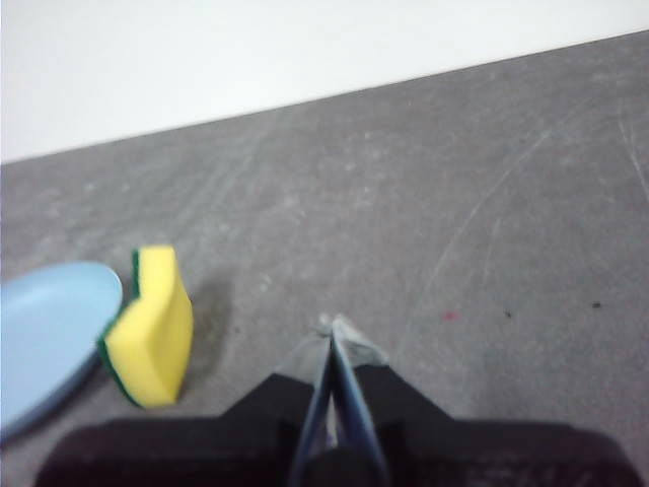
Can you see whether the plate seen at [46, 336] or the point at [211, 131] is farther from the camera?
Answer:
The point at [211, 131]
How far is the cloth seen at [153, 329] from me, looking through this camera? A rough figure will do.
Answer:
29 cm
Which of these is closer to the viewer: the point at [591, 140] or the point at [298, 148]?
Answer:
The point at [591, 140]
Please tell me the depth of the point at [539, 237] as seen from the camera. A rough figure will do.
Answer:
35 cm
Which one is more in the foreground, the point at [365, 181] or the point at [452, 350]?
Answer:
The point at [452, 350]
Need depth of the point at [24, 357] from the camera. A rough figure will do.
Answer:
38 cm
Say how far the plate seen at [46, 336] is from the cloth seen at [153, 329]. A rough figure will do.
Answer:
17 cm
